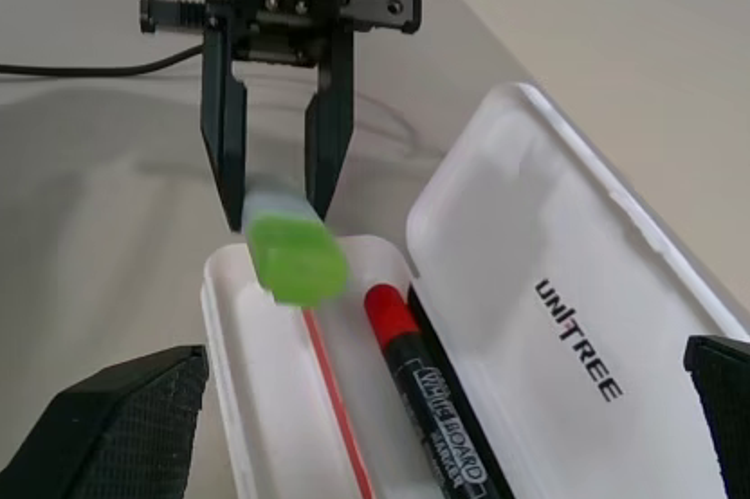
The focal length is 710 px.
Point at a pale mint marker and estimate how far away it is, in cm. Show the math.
Position in the image: (298, 256)
Opposite edges: (253, 257), (321, 223)
Size in pixels = √((321 − 253)² + (257 − 223)²) = 76 px
True size ≈ 2.6 cm
Depth = focal length × true size ÷ size in pixels = 710 × 2.6 ÷ 76 = 24.3 cm
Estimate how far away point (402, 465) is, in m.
0.259
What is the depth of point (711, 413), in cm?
9.6
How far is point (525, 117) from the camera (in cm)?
27.1
